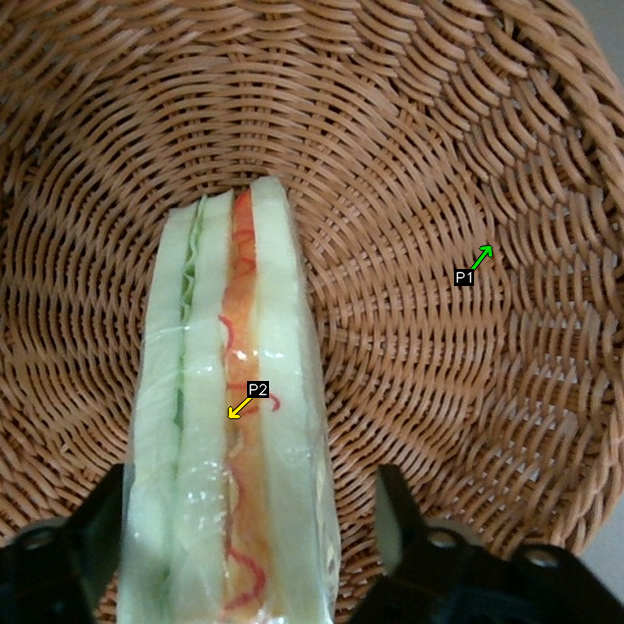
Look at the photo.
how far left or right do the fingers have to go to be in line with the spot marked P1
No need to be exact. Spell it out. nine centimetres right
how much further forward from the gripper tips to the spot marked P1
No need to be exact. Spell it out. five centimetres
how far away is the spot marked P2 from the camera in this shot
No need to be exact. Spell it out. thirteen centimetres
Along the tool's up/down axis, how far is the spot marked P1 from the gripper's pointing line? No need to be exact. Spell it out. seven centimetres up
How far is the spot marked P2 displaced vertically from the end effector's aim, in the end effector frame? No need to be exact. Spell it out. three centimetres up
